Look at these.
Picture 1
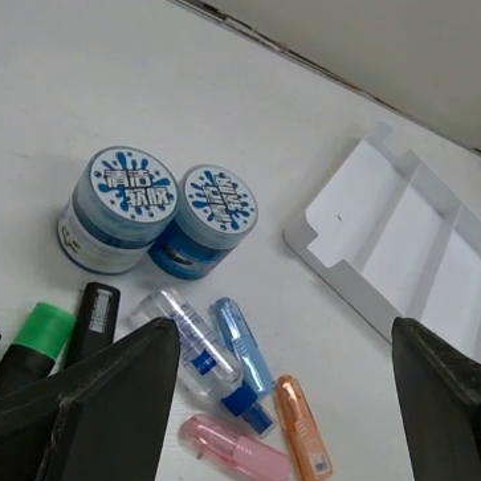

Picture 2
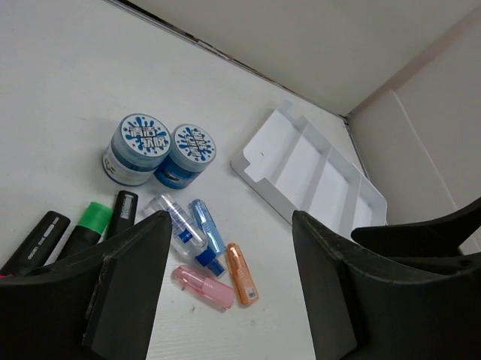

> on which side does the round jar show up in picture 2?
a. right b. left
b
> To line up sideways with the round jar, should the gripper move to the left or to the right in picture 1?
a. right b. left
b
